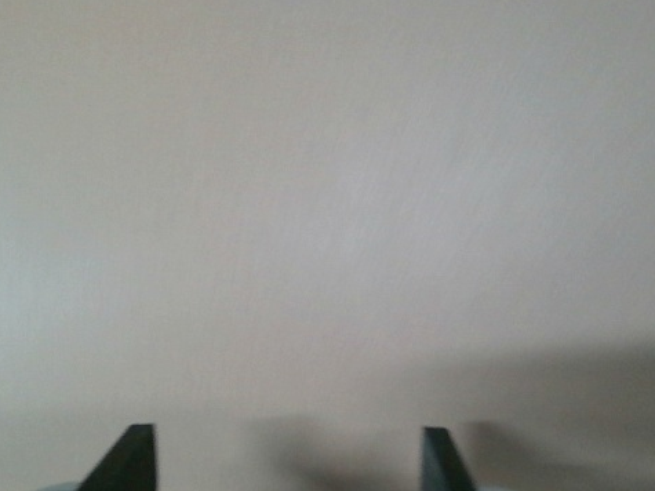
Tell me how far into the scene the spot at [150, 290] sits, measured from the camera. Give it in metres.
0.225 m.
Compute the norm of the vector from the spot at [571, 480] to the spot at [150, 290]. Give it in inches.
6.7 in.
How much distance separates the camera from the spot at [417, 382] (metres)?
0.179 m.
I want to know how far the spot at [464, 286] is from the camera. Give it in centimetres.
17.6 cm.
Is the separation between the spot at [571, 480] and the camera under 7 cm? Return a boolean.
False
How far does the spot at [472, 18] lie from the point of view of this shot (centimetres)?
17.8 cm.
